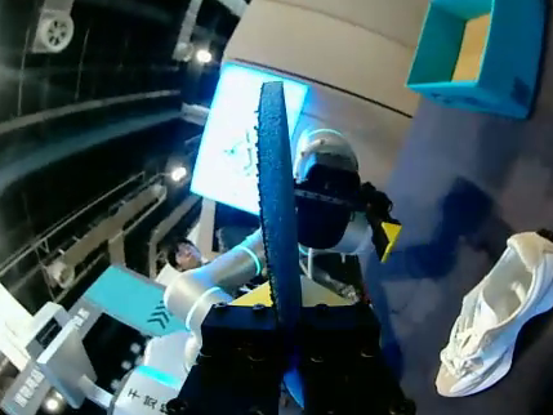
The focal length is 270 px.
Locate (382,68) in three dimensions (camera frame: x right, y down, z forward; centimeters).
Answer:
(81.1, -105.4, 177.6)

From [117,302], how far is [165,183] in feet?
15.55

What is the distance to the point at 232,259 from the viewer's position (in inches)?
24.82

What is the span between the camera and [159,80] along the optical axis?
200.70 inches

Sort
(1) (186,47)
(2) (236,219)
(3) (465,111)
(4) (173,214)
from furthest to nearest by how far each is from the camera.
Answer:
(4) (173,214) > (1) (186,47) > (2) (236,219) > (3) (465,111)

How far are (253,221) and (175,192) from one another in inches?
182.01

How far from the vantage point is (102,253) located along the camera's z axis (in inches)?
199.54

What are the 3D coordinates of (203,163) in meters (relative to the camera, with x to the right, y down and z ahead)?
(-0.566, -0.332, 2.011)

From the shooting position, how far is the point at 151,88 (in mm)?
4991

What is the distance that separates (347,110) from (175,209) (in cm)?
582.9

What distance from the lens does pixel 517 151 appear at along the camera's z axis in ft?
1.09

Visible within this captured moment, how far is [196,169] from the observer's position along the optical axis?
2030mm

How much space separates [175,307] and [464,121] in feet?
2.63

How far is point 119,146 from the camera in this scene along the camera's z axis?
481.3 centimetres

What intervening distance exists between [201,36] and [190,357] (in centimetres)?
650.9

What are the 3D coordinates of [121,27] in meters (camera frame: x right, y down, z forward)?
(-2.720, -2.942, 3.311)

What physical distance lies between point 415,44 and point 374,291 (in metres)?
2.02

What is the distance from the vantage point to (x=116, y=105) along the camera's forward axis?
14.216 ft

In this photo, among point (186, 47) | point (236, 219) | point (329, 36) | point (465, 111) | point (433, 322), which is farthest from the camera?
point (186, 47)

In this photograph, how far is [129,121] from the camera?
465.1 centimetres

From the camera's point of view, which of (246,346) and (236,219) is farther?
(236,219)

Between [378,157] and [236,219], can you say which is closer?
[378,157]

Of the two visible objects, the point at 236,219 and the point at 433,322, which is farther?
the point at 236,219
